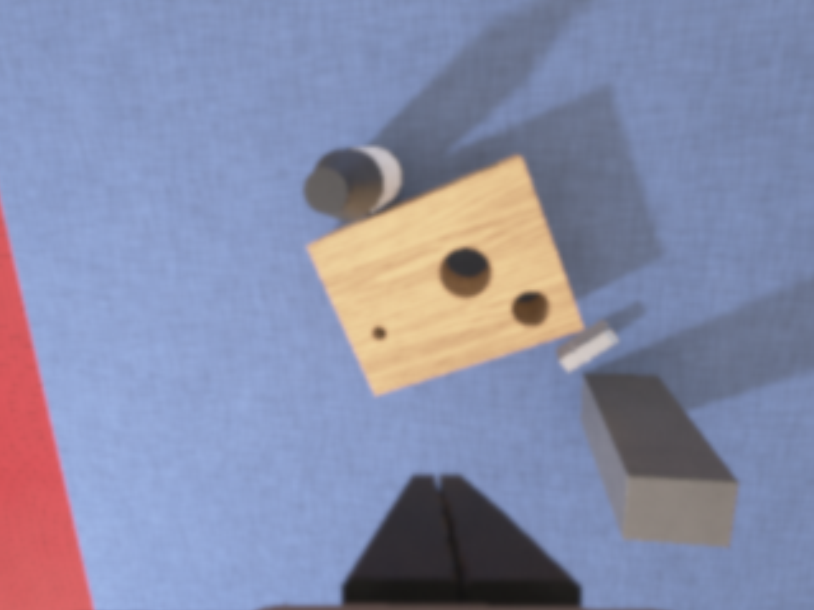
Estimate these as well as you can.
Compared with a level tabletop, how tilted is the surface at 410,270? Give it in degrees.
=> 0 degrees
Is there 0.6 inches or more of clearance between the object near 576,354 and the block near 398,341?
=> yes
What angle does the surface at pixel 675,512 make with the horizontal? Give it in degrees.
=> 0 degrees
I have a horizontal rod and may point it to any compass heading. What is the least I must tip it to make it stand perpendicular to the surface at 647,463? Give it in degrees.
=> 1 degree
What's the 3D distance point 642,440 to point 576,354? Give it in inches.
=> 4.0 inches
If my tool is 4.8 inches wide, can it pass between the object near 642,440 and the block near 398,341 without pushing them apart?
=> no
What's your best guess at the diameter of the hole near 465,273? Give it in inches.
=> 1.8 inches
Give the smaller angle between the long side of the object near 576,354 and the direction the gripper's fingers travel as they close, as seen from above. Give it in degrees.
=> 40 degrees
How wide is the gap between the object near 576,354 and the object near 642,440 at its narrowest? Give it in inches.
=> 0.8 inches
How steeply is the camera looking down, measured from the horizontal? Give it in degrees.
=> 71 degrees
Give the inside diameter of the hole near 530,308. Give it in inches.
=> 1.3 inches
